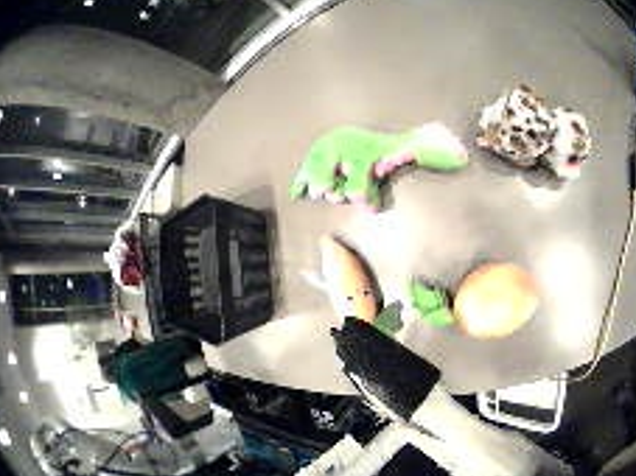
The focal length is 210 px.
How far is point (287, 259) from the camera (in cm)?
43.4
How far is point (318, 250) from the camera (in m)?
0.394
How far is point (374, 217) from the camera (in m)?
0.340
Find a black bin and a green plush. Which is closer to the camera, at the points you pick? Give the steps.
Black bin: pixel (208, 256), depth ≈ 60.2 cm
Green plush: pixel (348, 161), depth ≈ 29.3 cm
Compare the depths: 29.3 < 60.2
Closer to the camera: green plush
